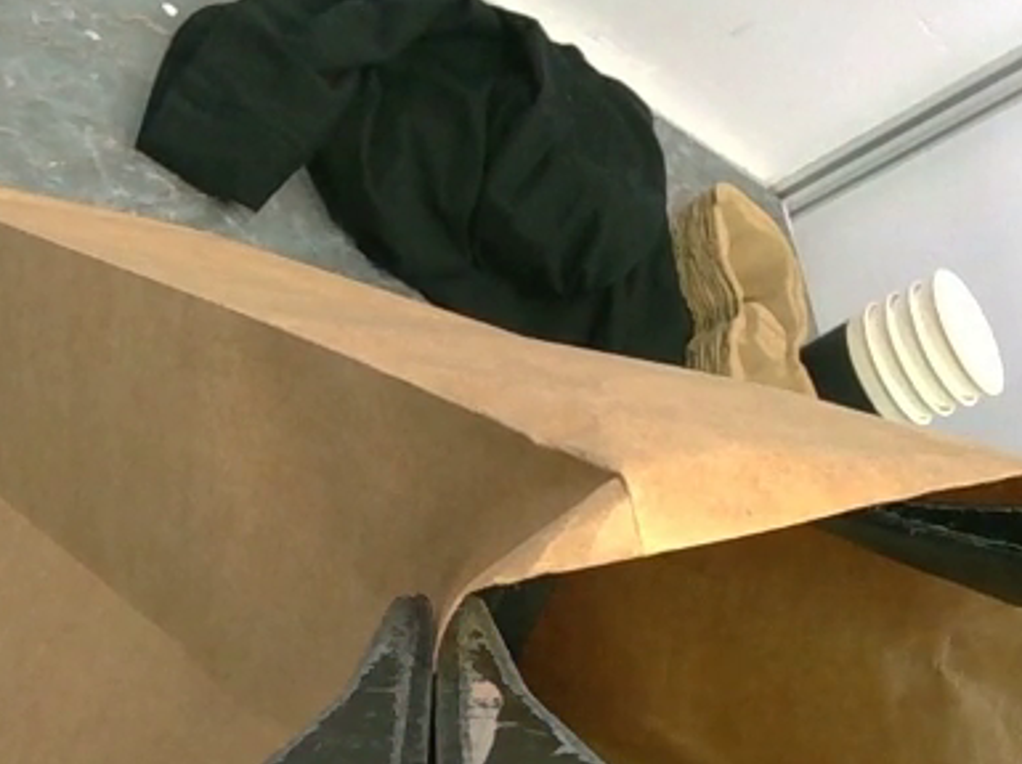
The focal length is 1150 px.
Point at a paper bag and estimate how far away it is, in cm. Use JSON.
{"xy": [131, 449], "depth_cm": 19.3}
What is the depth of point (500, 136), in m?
0.60
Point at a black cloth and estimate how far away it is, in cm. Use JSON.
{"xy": [476, 147], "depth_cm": 59.8}
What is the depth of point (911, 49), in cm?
91.0
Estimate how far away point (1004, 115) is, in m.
0.95
